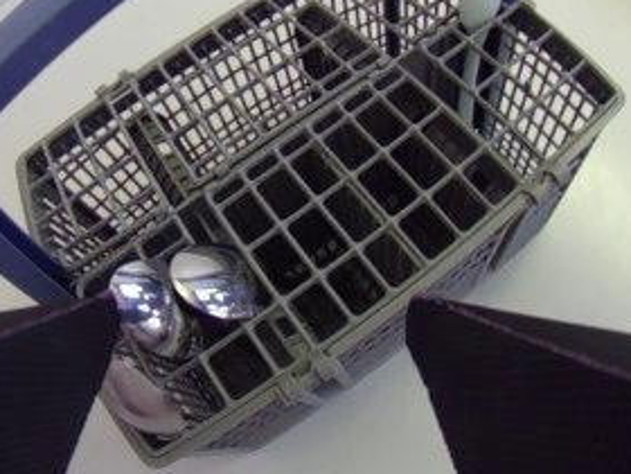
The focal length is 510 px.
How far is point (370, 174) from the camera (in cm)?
17.2
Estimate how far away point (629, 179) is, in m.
0.257
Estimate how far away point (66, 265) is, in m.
0.179
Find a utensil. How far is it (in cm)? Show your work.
Pixel: (210, 276)
Edges: (172, 283), (253, 283)
Size in the image = 253 − 172 = 81 px
Actual size ≈ 2.6 cm
Distance = focal length × actual size ÷ size in the image = 510 × 2.6 ÷ 81 = 16.4 cm
